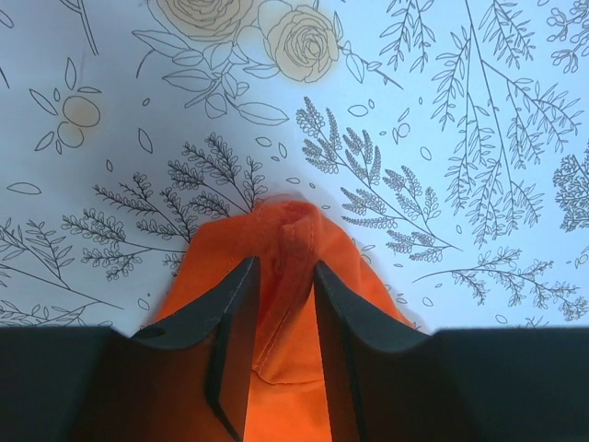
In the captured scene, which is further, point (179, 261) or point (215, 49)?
point (179, 261)

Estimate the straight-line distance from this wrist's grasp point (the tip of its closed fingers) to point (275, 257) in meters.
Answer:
0.006

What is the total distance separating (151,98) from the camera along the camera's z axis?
0.447ft

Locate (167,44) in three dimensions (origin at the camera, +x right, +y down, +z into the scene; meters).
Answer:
(-0.044, -0.065, 0.130)

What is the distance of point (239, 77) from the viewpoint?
0.456 ft

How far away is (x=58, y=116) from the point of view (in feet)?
0.436

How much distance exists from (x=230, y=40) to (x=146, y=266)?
10.1 centimetres

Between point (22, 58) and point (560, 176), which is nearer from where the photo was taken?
point (22, 58)

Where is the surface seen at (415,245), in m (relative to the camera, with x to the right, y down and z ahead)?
(0.065, 0.011, 0.184)

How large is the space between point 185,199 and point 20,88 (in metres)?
0.069

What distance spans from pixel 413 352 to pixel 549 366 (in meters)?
0.013

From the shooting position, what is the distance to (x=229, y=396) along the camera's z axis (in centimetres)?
8.4

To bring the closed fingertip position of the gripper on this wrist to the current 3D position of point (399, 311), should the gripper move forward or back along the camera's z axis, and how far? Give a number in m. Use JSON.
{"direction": "forward", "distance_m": 0.049}

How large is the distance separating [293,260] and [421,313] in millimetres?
99

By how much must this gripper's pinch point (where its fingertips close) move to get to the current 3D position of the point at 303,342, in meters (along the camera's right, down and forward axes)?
(0.009, 0.036, 0.015)

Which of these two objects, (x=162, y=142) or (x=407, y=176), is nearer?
(x=162, y=142)

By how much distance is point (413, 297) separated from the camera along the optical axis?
0.647 feet

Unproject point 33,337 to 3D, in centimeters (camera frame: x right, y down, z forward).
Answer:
(-2.4, 1.1, 3.3)

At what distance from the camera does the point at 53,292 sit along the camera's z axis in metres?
0.159

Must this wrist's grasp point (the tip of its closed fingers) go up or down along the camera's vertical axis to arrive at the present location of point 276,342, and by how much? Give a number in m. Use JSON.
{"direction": "down", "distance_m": 0.033}

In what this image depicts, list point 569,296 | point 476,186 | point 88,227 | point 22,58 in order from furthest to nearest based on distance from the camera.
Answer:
point 569,296 > point 476,186 > point 88,227 > point 22,58

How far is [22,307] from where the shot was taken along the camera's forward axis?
159mm

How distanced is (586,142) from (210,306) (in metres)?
0.200

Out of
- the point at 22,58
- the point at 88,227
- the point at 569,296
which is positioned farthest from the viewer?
the point at 569,296

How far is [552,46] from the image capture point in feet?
0.513

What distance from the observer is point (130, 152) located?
142mm

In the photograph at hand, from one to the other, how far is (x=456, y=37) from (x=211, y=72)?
102mm
